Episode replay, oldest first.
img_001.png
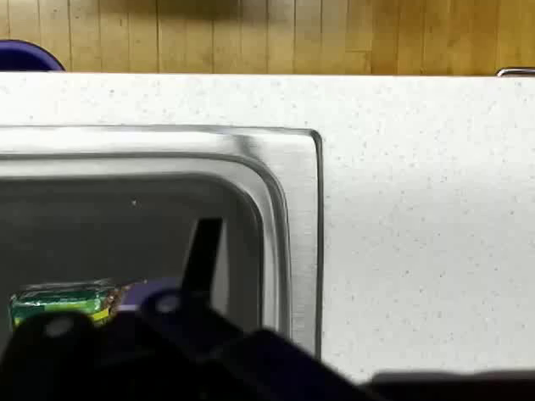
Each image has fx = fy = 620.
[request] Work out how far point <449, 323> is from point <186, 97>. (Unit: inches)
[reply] About 11.8 inches
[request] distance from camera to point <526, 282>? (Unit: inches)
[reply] About 21.6 inches
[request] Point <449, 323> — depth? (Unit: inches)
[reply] About 21.6 inches
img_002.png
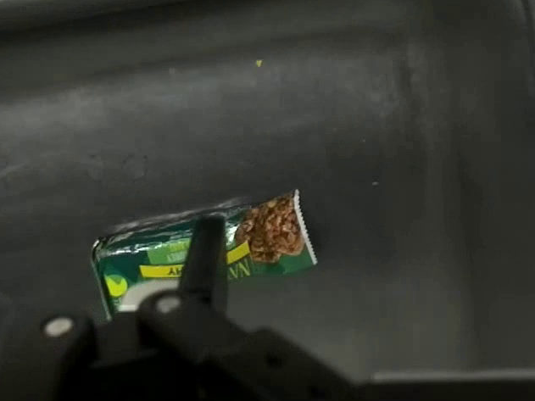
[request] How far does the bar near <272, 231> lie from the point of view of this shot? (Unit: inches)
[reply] About 14.9 inches
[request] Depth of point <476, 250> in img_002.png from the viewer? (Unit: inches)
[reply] About 14.9 inches
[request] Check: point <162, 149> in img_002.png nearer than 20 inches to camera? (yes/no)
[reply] Yes
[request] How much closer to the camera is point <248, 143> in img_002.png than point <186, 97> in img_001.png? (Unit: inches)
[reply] 3.8 inches
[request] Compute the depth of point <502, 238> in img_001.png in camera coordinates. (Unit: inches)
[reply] About 21.1 inches
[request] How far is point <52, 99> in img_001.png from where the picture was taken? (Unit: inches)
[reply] About 18.3 inches
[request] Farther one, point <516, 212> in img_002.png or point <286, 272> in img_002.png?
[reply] Point <286, 272> in img_002.png
